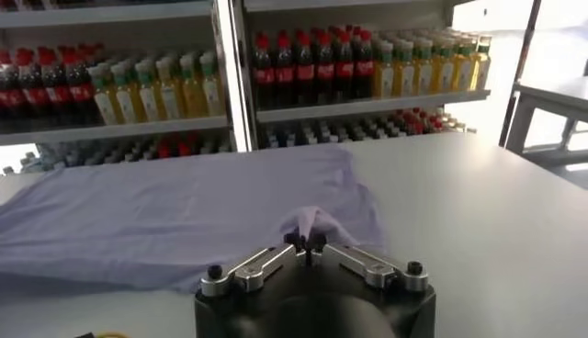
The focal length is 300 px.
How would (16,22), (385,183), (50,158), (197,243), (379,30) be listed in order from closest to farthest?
(197,243)
(385,183)
(16,22)
(50,158)
(379,30)

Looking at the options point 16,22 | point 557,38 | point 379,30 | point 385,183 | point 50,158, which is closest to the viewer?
point 385,183

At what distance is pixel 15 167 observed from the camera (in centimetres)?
118.8

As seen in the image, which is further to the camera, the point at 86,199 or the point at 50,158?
the point at 50,158

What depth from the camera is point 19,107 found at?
99.9 cm

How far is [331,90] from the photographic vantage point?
3.618ft

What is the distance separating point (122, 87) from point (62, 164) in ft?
1.264

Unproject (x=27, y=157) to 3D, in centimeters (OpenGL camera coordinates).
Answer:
(-111.4, 5.2, -123.0)

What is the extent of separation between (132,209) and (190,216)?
92 mm

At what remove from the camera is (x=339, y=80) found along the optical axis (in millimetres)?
1084

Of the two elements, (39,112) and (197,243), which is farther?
(39,112)

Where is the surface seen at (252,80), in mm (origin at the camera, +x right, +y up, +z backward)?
(-149, 298, -997)

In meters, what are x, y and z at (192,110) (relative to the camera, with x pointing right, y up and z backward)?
(-0.375, 0.214, -1.078)

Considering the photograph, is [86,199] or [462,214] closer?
[462,214]

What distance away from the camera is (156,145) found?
4.097ft

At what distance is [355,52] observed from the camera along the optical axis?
1057mm

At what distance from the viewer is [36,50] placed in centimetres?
122.1

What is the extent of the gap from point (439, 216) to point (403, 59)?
33.96 inches

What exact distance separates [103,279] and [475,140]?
0.628 metres

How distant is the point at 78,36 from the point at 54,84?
361 millimetres

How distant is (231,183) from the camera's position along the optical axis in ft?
1.551

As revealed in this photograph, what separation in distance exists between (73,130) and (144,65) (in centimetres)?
33.5

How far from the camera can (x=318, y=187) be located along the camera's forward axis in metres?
0.449
